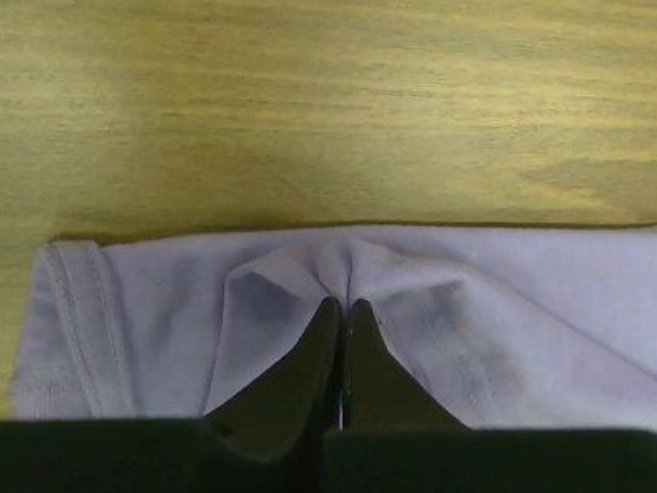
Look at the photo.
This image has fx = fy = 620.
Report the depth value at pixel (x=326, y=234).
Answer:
Approx. 19.0 cm.
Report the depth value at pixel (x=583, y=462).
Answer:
Approx. 3.2 cm.
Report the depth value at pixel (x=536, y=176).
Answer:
Approx. 20.5 cm.
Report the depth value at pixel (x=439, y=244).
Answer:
Approx. 20.1 cm.
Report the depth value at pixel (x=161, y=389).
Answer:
Approx. 18.8 cm.
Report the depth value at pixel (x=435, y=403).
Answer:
Approx. 8.3 cm.
